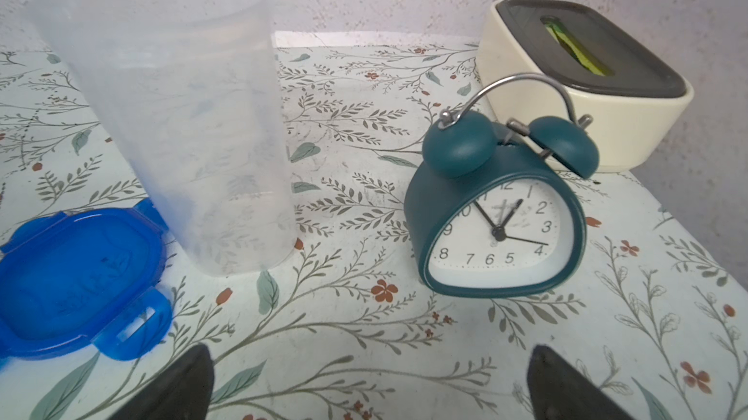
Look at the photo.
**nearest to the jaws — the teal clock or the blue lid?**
teal clock

